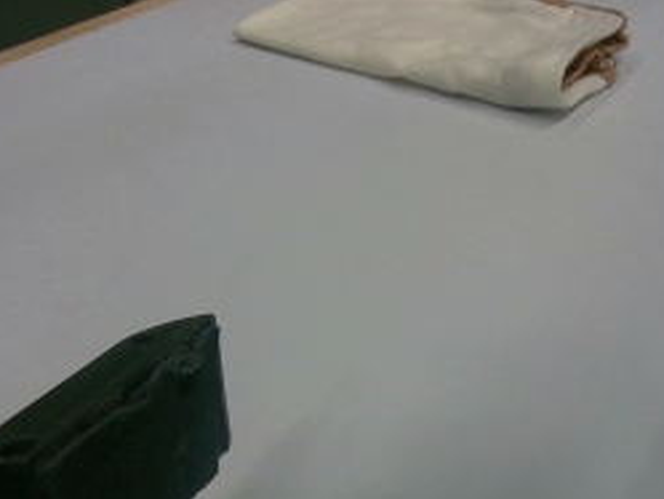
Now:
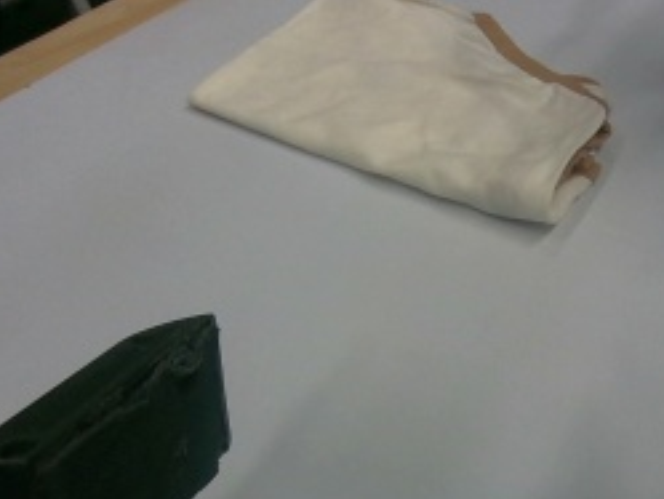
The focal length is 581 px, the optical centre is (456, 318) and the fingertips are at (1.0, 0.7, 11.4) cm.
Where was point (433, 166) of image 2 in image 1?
[452, 64]
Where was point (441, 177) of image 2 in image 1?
[458, 71]
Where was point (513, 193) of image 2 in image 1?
[525, 77]
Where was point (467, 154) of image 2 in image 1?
[486, 56]
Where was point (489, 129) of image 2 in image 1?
[509, 40]
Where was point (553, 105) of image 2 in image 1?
[571, 22]
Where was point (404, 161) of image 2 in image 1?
[425, 63]
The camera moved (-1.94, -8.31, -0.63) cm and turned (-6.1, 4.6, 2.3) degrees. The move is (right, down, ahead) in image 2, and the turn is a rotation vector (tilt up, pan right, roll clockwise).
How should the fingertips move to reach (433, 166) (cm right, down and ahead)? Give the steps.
In image 1: (452, 64)
Lens distortion: small
With the camera's turn undone = (452, 64) rotated by (6.1, -4.6, -2.3) degrees = (392, -14)
Parallax in y = -14 − 166 = -180 px
Pixels from centre = -14 − 318 = -332 px
Depth = (focal length × move down − pixels from centre × move ahead) ÷ parallax = (581 × (-8.31) − (-332) × (-0.63)) ÷ (-180) = (-4828.11 − 209.16) ÷ (-180) = -5037.27 ÷ (-180) = 28.0 cm
Right of the camera = (x − centre x) × depth ÷ focal length = (433 − 456) × 28.0 ÷ 581 = -1.1 cm
Down from the camera = (y − centre y) × depth ÷ focal length = (166 − 318) × 28.0 ÷ 581 = -7.3 cm
From the fingertips = (right, down, depth) − fingertips = (-1.1, -7.3, 28.0) − (1.0, 0.7, 11.4) = (-2.1, -8.0, 16.6) cm
Between the fingers? no
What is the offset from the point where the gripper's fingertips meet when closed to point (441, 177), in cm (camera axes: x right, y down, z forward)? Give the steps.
In image 1: (458, 71)
Lens distortion: small
With the camera's turn undone = (458, 71) rotated by (6.1, -4.6, -2.3) degrees = (398, -6)
Parallax in y = -6 − 177 = -183 px
Pixels from centre = -6 − 318 = -324 px
Depth = (focal length × move down − pixels from centre × move ahead) ÷ parallax = (581 × (-8.31) − (-324) × (-0.63)) ÷ (-183) = (-4828.11 − 204.12) ÷ (-183) = -5032.23 ÷ (-183) = 27.5 cm
Right of the camera = (x − centre x) × depth ÷ focal length = (441 − 456) × 27.5 ÷ 581 = -0.7 cm
Down from the camera = (y − centre y) × depth ÷ focal length = (177 − 318) × 27.5 ÷ 581 = -6.7 cm
From the fingertips = (right, down, depth) − fingertips = (-0.7, -6.7, 27.5) − (1.0, 0.7, 11.4) = (-1.7, -7.4, 16.1) cm
Between the fingers? no
